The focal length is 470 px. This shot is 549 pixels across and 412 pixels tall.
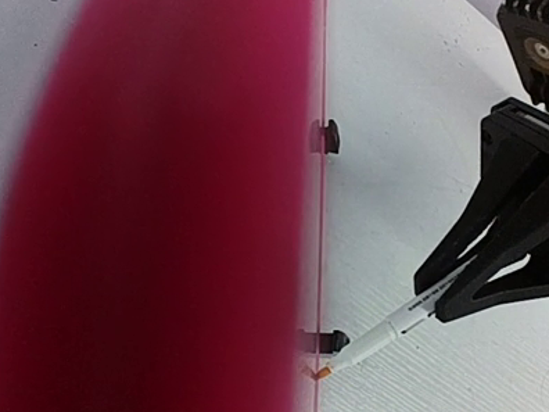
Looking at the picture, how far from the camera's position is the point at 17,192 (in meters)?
0.268

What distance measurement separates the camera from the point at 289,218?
1.101 ft

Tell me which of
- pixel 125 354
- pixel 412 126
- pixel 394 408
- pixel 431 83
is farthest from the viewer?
pixel 431 83

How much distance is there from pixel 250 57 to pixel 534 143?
0.261 metres

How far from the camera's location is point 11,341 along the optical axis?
0.753 feet

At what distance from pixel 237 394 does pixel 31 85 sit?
253 millimetres

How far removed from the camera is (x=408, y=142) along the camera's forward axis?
1.380 feet

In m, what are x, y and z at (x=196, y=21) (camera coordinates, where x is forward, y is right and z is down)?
(0.383, -0.069, -0.158)

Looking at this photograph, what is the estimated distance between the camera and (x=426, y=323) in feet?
1.118

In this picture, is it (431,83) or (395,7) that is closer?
(431,83)

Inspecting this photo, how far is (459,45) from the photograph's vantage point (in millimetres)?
550

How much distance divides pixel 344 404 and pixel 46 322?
19.3 cm

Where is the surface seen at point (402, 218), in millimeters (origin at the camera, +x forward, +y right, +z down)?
(377, 105, 10)

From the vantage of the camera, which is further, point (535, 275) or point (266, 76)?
point (266, 76)

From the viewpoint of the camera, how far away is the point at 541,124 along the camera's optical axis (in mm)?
200

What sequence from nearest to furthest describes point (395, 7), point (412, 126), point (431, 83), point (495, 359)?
point (495, 359) → point (412, 126) → point (431, 83) → point (395, 7)

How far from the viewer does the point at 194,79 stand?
1.164ft

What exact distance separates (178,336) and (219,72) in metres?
0.209

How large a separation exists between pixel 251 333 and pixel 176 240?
75mm

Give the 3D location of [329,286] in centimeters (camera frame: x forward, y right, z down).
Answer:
(32.4, 3.8, 5.6)

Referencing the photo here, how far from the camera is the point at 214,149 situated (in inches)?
13.19

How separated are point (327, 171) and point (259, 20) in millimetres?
163

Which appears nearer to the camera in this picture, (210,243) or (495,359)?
(210,243)
